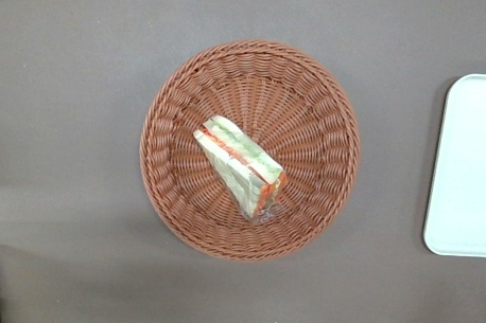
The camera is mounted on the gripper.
Q: What's the minimum gripper opening that fits around the basket? Tell me briefly.
A: The estimated width of the basket is 29.2 centimetres.
